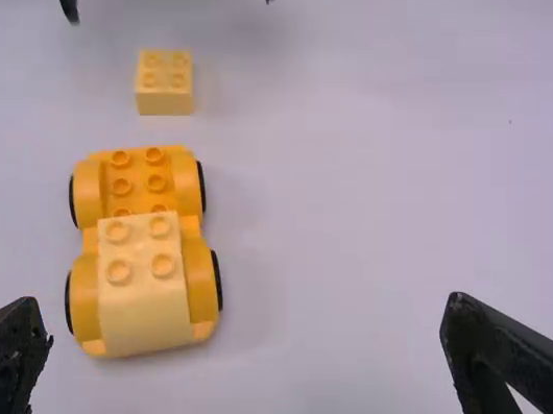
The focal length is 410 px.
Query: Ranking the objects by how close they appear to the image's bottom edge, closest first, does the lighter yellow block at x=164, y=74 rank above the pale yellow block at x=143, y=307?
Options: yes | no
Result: no
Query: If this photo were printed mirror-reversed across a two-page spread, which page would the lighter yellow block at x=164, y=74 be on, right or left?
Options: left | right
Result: right
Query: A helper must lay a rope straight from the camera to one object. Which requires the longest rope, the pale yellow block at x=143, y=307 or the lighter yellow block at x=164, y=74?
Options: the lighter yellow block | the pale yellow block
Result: the lighter yellow block
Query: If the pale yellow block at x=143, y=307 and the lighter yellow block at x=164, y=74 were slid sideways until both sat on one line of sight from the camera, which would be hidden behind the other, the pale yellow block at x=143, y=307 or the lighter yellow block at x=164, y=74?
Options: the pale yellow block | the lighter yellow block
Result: the lighter yellow block
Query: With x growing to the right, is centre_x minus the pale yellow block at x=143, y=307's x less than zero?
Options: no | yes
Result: no
